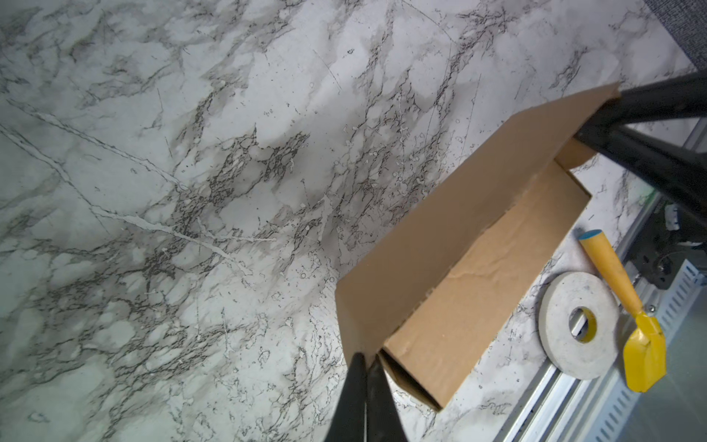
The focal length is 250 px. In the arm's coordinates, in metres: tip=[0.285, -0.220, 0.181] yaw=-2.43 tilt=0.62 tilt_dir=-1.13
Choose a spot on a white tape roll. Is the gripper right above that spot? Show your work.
White tape roll: at (575, 290)
Spot straight below the gripper: (329, 299)
Error right in the picture ≈ 0.305 m
Error up in the picture ≈ 0.004 m
Picture right, in the arm's axes = (cos(yaw), sin(yaw)) = (cos(-2.43), sin(-2.43)) = (-0.757, -0.653)
Picture up, in the arm's axes = (-sin(yaw), cos(yaw)) = (0.653, -0.757)
Move = error right × picture right + error up × picture up = 0.305 × (-0.757, -0.653) + 0.004 × (0.653, -0.757) = (-0.228, -0.202) m
New position = tip + move = (0.285, -0.220) + (-0.228, -0.202) = (0.057, -0.422) m
Length of the move = √((-0.228)² + (-0.202)²) = 0.305 m
Lined up (within 0.02 m)? 0.305 ≥ 0.02, so no
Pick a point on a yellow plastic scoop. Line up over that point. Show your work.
Yellow plastic scoop: at (644, 350)
Spot straight below the gripper: (329, 299)
Error right in the picture ≈ 0.380 m
Error up in the picture ≈ -0.063 m
Picture right, in the arm's axes = (cos(yaw), sin(yaw)) = (cos(-2.43), sin(-2.43)) = (-0.757, -0.653)
Picture up, in the arm's axes = (-sin(yaw), cos(yaw)) = (0.653, -0.757)
Move = error right × picture right + error up × picture up = 0.380 × (-0.757, -0.653) + (-0.063) × (0.653, -0.757) = (-0.329, -0.200) m
New position = tip + move = (0.285, -0.220) + (-0.329, -0.200) = (-0.044, -0.420) m
Length of the move = √((-0.329)² + (-0.200)²) = 0.385 m
Already lined up (within 0.02 m)? 0.385 ≥ 0.02, so no
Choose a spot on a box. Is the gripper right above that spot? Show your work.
Box: at (467, 293)
Spot straight below the gripper: (329, 299)
Error right in the picture ≈ 0.064 m
Error up in the picture ≈ 0.022 m
Picture right, in the arm's axes = (cos(yaw), sin(yaw)) = (cos(-2.43), sin(-2.43)) = (-0.757, -0.653)
Picture up, in the arm's axes = (-sin(yaw), cos(yaw)) = (0.653, -0.757)
Move = error right × picture right + error up × picture up = 0.064 × (-0.757, -0.653) + 0.022 × (0.653, -0.757) = (-0.034, -0.058) m
New position = tip + move = (0.285, -0.220) + (-0.034, -0.058) = (0.251, -0.278) m
Length of the move = √((-0.034)² + (-0.058)²) = 0.067 m
Lined up (within 0.02 m)? 0.067 ≥ 0.02, so no
